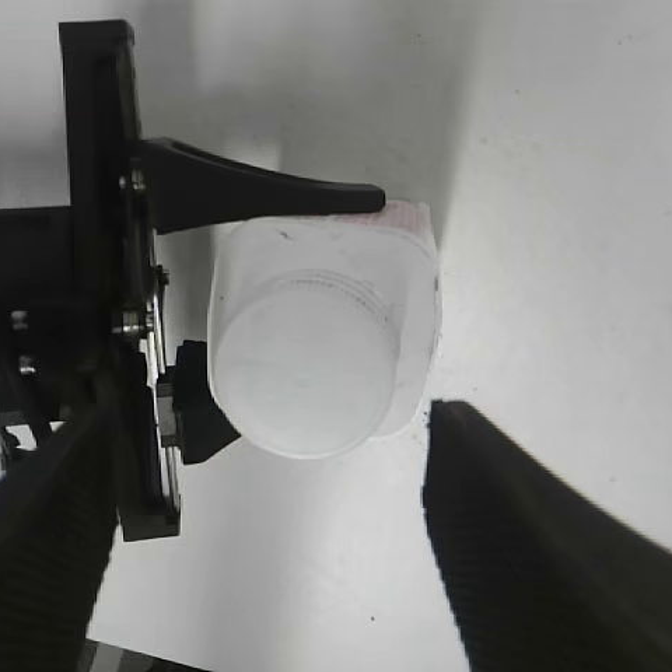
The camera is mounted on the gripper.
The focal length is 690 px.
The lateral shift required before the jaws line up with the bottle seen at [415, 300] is 3 cm right.
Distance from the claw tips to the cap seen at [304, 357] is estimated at 3 cm.
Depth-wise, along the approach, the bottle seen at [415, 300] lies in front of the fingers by 5 cm.
